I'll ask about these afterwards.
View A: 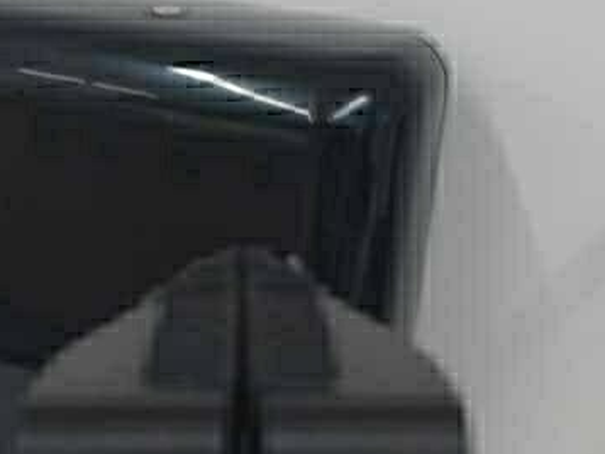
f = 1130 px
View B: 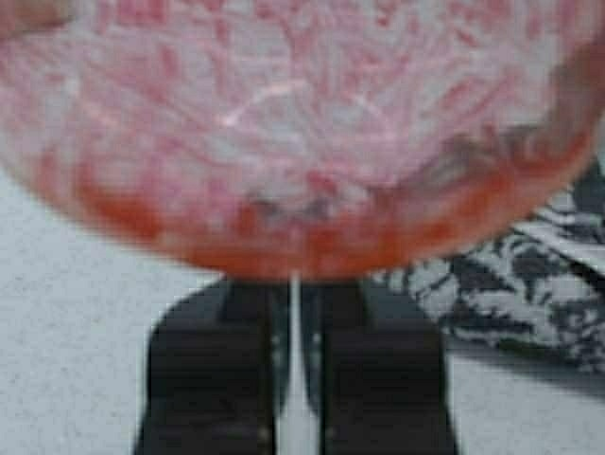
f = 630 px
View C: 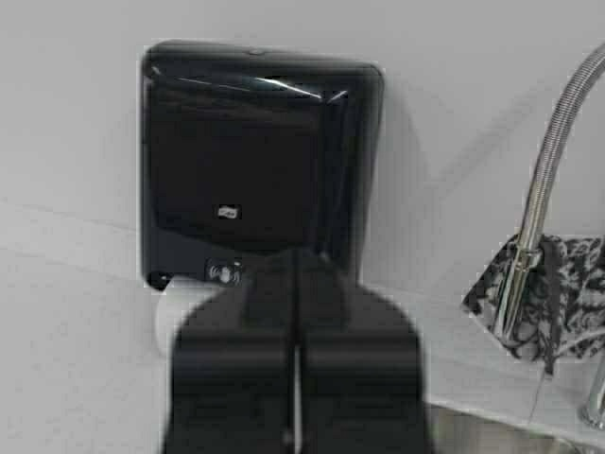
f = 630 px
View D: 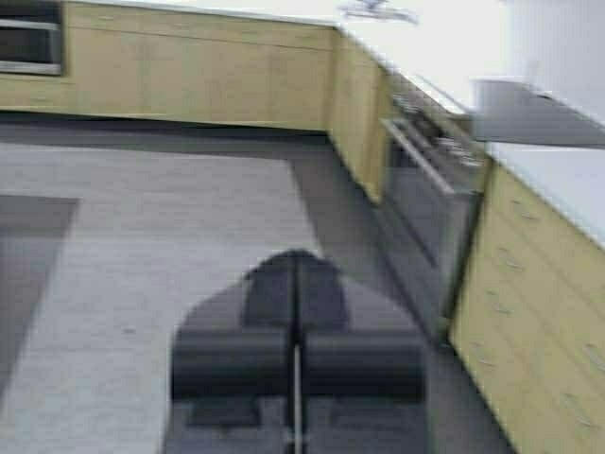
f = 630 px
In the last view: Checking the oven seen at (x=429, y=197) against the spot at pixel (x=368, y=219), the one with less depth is the oven seen at (x=429, y=197).
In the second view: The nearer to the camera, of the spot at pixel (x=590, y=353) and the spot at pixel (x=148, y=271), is the spot at pixel (x=590, y=353).
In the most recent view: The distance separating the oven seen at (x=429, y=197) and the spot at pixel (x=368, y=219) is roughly 32.7 inches.
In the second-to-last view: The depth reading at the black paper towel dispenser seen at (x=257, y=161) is 29.4 inches.
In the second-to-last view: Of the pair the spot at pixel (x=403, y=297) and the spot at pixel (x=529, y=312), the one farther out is the spot at pixel (x=403, y=297).
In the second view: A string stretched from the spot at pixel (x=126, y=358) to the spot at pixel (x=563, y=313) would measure 6.4 inches.
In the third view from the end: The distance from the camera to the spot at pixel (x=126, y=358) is 8.9 inches.
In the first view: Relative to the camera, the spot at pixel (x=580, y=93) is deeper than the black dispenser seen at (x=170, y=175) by 3.6 inches.
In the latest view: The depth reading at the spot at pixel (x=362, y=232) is 113.8 inches.
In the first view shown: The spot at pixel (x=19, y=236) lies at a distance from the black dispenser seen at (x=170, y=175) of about 4.1 inches.
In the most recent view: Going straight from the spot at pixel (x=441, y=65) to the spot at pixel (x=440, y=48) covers 16.0 inches.
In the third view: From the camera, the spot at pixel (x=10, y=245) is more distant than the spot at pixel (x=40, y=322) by 8.2 inches.
